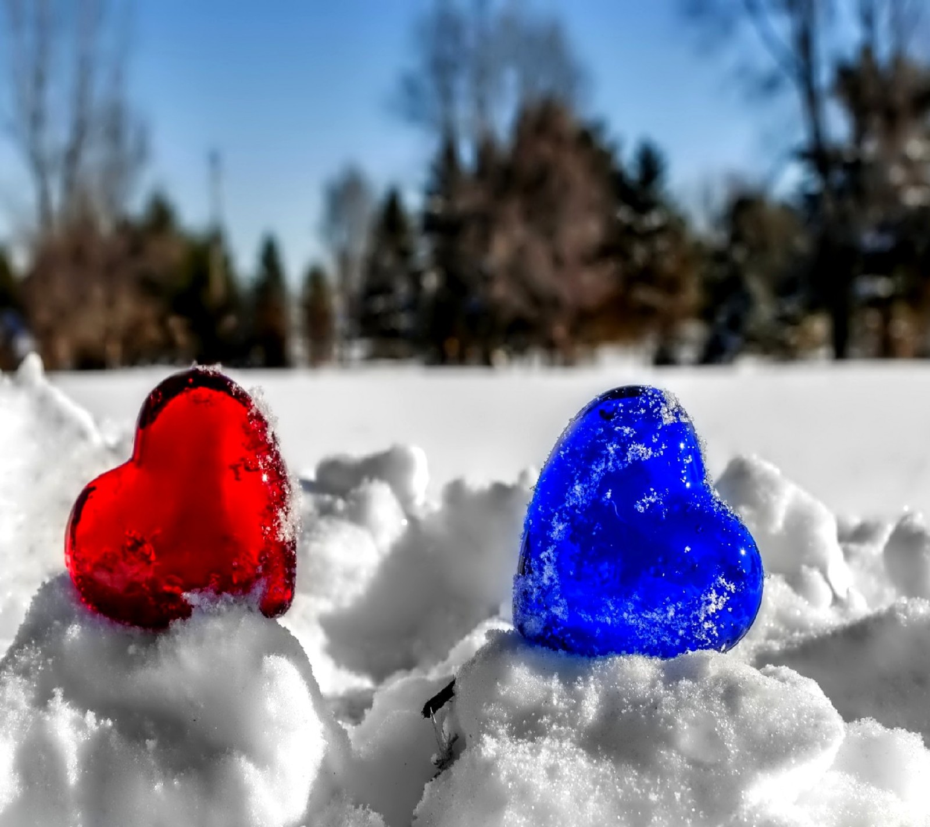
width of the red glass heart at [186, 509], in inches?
To grasp the red glass heart at [186, 509], the gripper must open about 2.6 inches.
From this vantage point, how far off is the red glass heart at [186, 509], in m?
The red glass heart at [186, 509] is at a depth of 0.300 metres.
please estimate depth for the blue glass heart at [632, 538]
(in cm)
The blue glass heart at [632, 538] sits 29.6 centimetres from the camera.
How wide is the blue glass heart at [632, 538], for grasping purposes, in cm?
The estimated width of the blue glass heart at [632, 538] is 6.8 centimetres.
